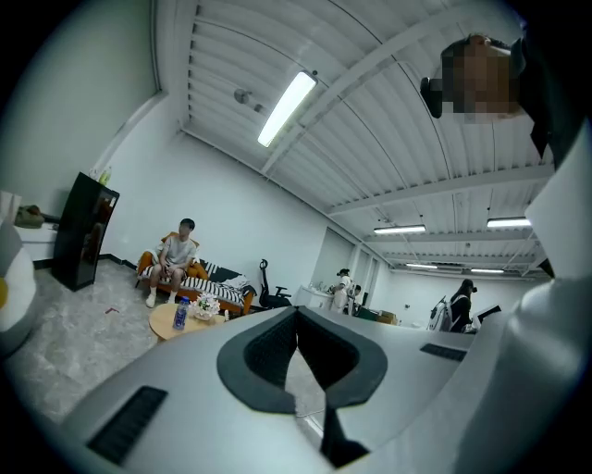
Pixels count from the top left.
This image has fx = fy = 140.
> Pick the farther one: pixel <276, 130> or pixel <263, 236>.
The farther one is pixel <263, 236>.
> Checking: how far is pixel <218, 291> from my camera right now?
Around 185 cm.
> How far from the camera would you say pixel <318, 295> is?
About 293 cm.
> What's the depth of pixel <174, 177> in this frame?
The camera is 195 cm from pixel <174, 177>.
